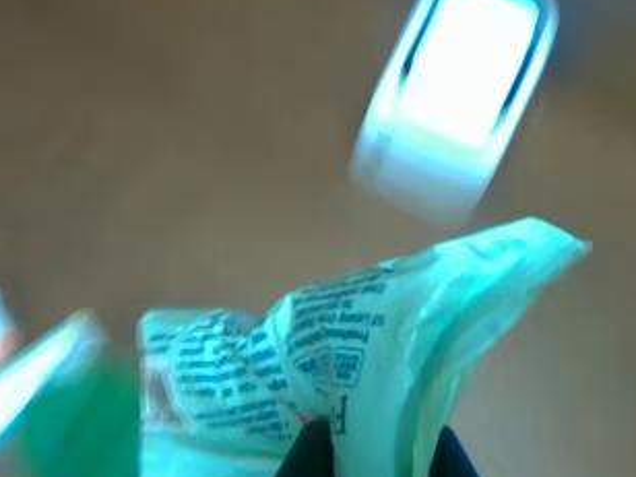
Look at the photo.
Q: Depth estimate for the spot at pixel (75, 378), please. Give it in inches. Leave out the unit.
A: 12.8
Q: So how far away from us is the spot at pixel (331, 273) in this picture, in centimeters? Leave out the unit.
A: 43.5
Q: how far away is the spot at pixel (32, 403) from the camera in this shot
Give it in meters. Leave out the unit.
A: 0.321
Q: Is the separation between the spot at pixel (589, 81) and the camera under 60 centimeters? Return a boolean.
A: True
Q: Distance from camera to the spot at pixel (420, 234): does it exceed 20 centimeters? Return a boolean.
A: True
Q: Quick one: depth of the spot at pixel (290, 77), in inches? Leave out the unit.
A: 19.2
